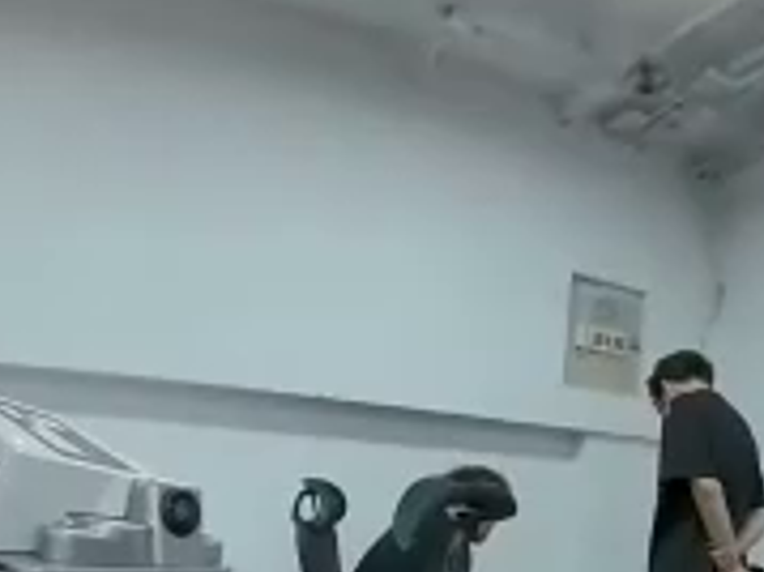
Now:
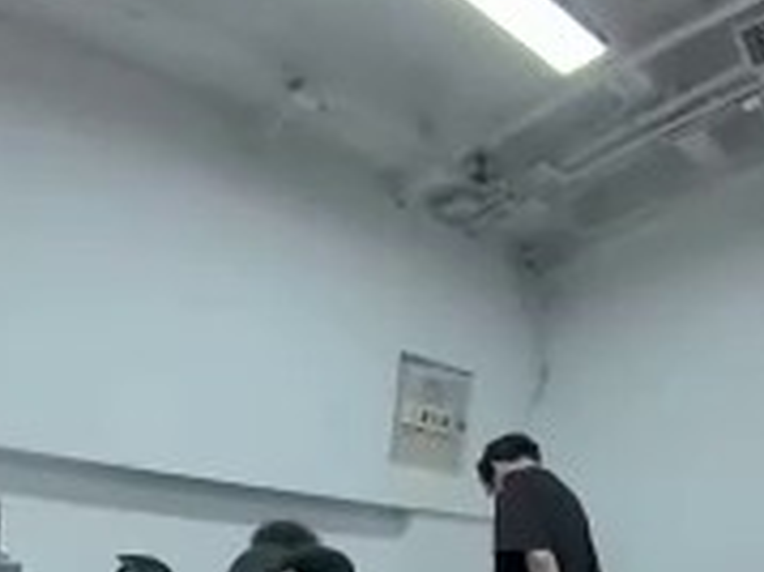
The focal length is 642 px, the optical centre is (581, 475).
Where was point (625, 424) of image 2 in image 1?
out of view
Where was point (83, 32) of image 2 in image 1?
out of view
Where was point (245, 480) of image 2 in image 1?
[415, 404]
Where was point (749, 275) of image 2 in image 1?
out of view
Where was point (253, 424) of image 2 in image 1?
[428, 351]
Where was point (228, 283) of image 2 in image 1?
[397, 215]
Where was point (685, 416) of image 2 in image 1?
out of view
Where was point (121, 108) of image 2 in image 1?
[278, 52]
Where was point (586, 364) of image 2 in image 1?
out of view
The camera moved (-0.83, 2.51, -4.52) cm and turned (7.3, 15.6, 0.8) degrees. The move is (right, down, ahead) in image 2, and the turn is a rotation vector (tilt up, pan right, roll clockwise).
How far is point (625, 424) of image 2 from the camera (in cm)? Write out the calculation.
Same point in image 1: out of view, so can't triangulate
Depth by eye ≈ 328.9 cm
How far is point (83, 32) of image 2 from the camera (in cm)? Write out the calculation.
Same point in image 1: out of view, so can't triangulate
Depth by eye ≈ 190.5 cm
